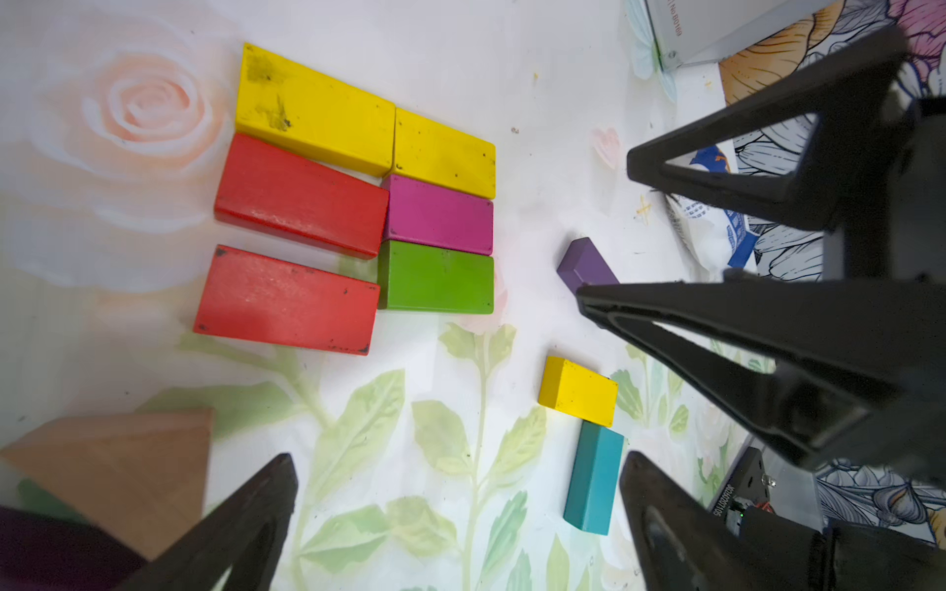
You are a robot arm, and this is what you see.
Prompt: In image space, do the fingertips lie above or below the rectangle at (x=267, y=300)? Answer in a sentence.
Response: In the picture, the fingertips are below the rectangle at (x=267, y=300).

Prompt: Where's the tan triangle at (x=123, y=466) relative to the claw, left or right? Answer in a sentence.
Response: Horizontally, the tan triangle at (x=123, y=466) is offset from the gripper to the left.

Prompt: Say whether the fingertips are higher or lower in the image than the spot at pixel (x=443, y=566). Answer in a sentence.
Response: In the image, the fingertips appear higher than the spot at pixel (x=443, y=566).

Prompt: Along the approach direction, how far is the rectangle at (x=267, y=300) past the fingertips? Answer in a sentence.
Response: Counting only the direction the gripper points, the rectangle at (x=267, y=300) is ahead of the jaw tips by 4.5 cm.

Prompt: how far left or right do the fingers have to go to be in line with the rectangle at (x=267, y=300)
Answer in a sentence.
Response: The lateral move that lines the hand up with the rectangle at (x=267, y=300) is 7.2 cm left.

